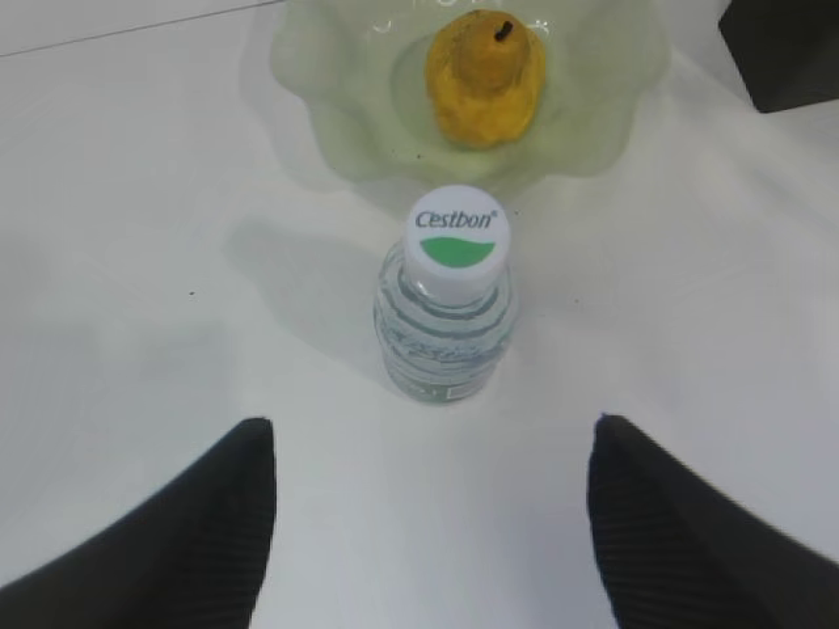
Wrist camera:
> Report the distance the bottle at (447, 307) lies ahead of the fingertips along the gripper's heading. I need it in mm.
roughly 85 mm
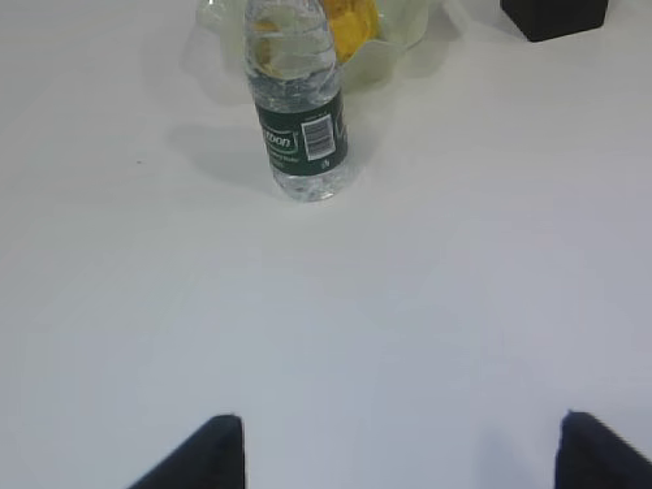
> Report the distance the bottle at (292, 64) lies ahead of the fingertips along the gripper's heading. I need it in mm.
roughly 310 mm
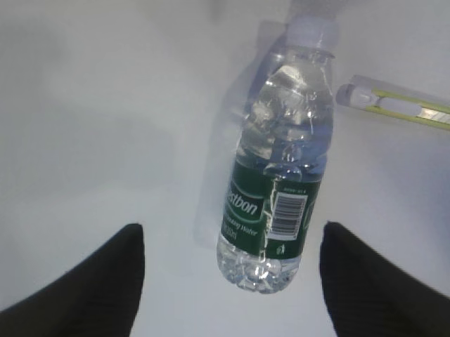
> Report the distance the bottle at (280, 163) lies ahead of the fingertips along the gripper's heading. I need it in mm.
roughly 100 mm
